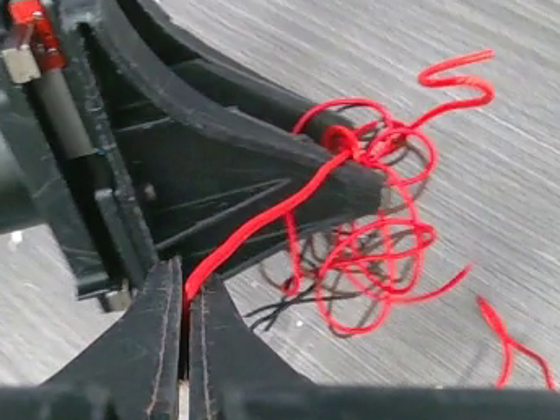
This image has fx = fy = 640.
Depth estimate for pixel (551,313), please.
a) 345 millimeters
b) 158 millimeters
a)
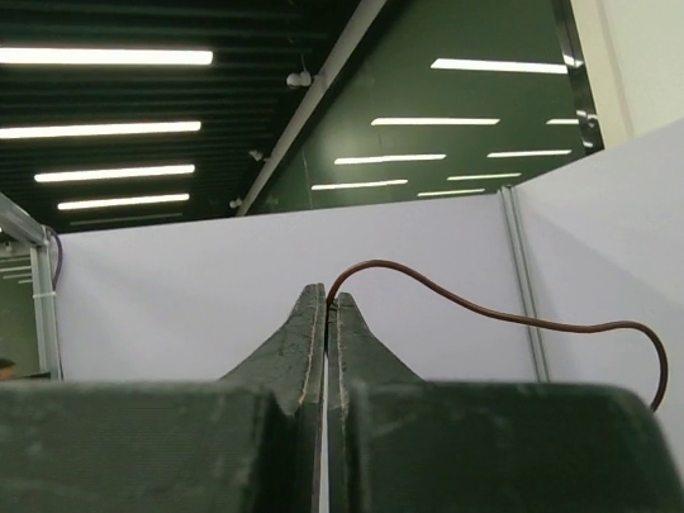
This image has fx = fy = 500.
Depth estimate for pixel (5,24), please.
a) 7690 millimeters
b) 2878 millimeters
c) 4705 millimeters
b)
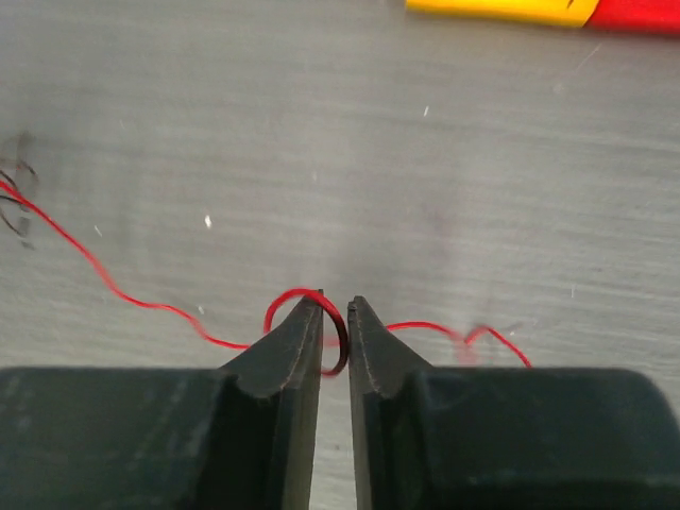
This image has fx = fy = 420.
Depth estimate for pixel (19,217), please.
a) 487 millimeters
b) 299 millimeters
b)
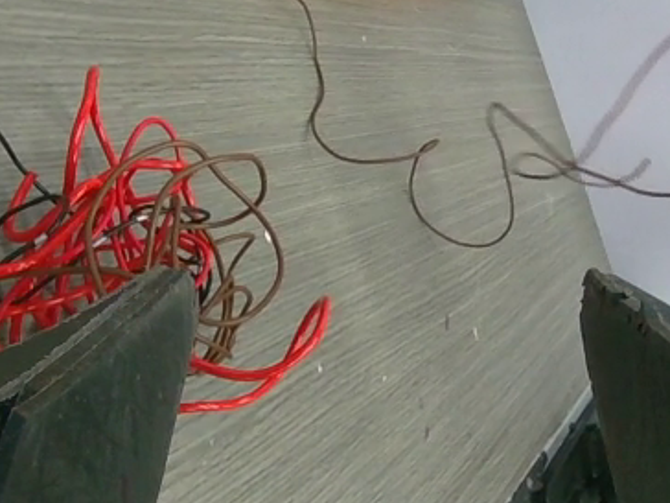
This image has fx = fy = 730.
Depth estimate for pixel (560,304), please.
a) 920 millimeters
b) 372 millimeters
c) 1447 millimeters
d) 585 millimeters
d)
